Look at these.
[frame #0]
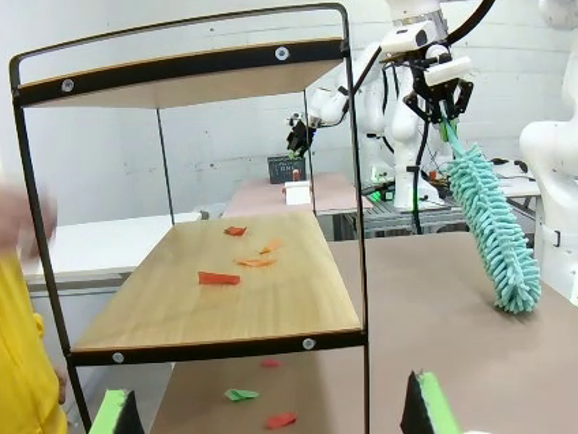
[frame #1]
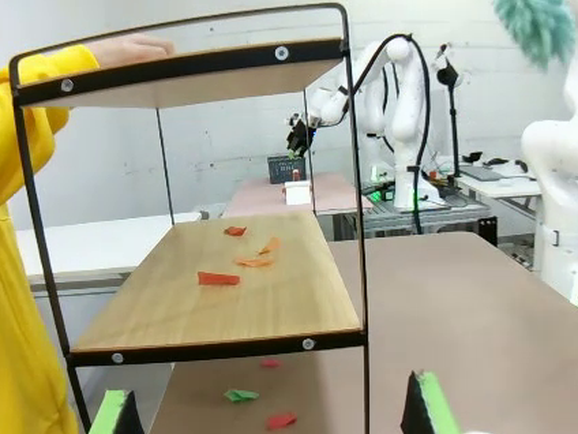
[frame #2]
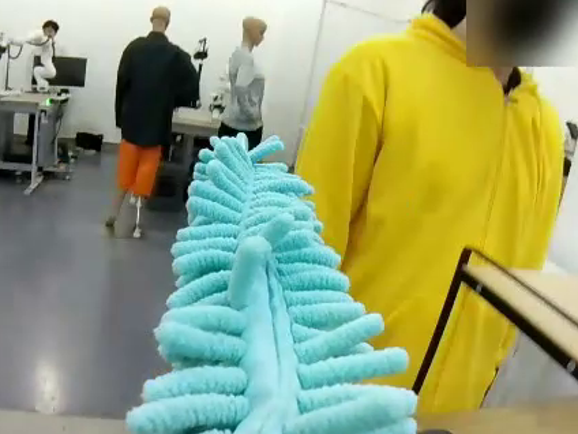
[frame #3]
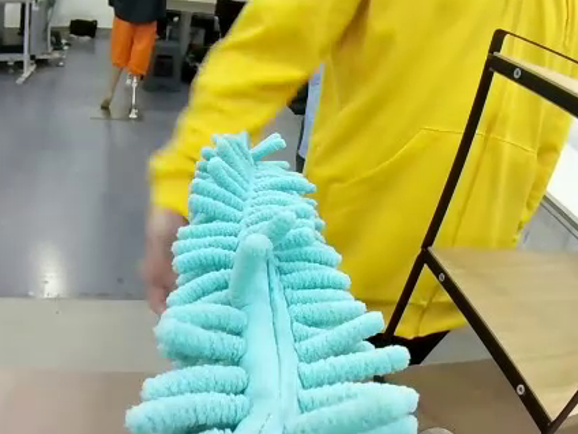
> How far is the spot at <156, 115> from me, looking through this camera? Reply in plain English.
Depth: 11.5 feet.
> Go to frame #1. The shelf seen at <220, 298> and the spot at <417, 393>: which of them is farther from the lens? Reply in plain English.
Farther: the shelf seen at <220, 298>
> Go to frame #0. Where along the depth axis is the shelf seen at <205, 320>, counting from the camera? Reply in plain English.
Depth: 1.1 feet.
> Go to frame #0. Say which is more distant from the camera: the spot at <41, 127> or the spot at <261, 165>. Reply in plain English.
The spot at <261, 165> is further.
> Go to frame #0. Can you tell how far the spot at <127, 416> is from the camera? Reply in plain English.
It's about 0.4 feet away.
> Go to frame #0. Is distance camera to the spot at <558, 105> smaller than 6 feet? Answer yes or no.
No.
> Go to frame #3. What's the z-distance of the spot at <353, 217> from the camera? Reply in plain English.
The spot at <353, 217> sits about 2.1 feet away.
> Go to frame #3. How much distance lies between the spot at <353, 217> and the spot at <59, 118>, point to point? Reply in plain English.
About 10.4 feet apart.
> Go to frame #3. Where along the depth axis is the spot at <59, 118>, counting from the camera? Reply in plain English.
The camera is 10.5 feet from the spot at <59, 118>.
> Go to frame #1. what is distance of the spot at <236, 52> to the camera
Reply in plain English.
About 0.9 feet from the camera.
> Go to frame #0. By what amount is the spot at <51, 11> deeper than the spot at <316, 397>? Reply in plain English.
The gap is 5.7 feet.
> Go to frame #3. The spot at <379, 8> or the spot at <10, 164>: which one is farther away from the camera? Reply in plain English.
The spot at <10, 164>.
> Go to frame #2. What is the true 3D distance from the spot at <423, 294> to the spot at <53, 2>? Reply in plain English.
approx 17.8 feet
